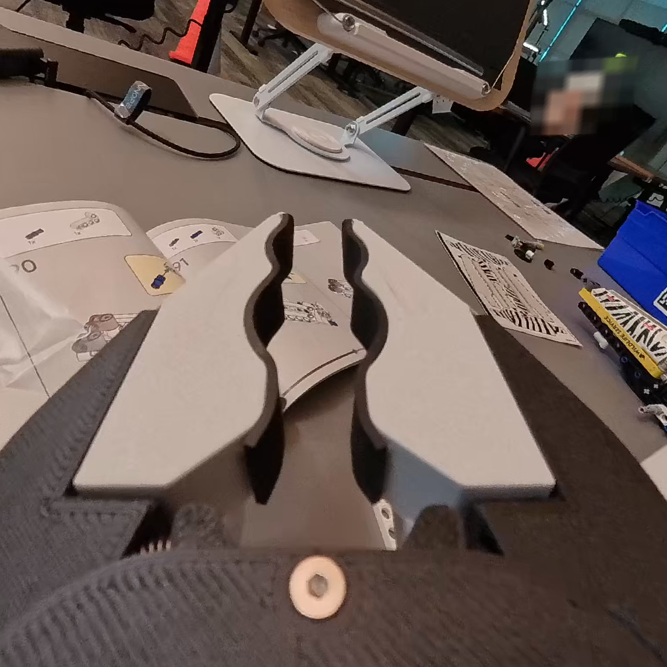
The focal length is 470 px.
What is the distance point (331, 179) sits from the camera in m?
0.474

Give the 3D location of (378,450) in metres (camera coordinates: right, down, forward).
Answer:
(0.007, 0.017, 0.075)

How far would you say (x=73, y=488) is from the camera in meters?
0.067

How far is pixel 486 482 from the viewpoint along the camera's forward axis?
69mm

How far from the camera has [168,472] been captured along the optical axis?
0.224ft

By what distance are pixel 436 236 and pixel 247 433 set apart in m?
0.443

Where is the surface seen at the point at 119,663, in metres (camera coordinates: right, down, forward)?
(-0.020, 0.031, 0.049)

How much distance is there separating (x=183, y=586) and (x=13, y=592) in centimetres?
2.0

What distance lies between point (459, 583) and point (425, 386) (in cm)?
3.2

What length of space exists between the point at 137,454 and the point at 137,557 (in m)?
0.017

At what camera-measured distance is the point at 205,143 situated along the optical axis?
400 millimetres

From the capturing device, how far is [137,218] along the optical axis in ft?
0.911

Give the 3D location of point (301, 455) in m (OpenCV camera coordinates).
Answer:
(-0.014, 0.051, 0.213)

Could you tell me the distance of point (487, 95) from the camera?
1.576 ft

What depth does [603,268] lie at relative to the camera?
0.690 metres

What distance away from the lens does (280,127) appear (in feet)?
1.639
